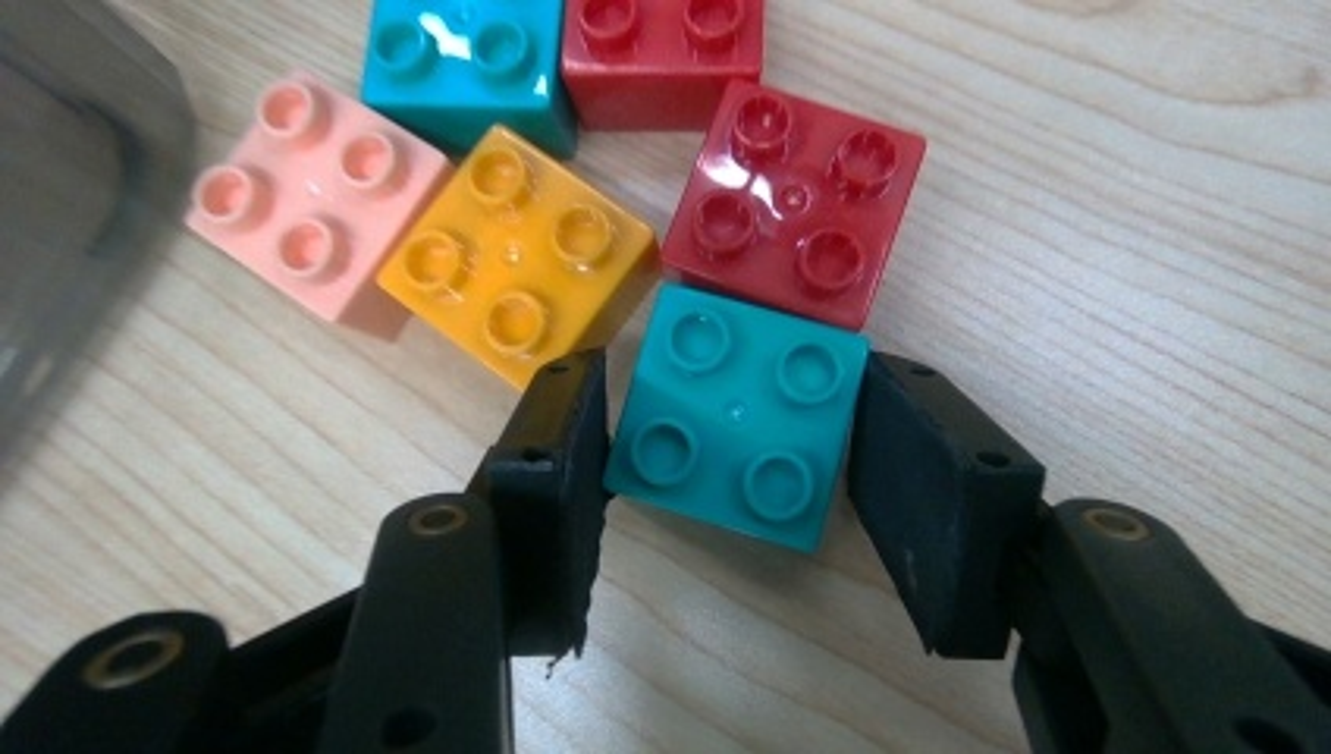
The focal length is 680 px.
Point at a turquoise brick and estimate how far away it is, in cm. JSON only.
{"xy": [726, 447], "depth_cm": 9.3}
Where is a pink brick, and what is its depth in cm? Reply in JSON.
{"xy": [315, 193], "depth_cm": 10.7}
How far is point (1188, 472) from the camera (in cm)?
10.9
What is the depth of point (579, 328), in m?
0.101
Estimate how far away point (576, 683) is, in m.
0.112
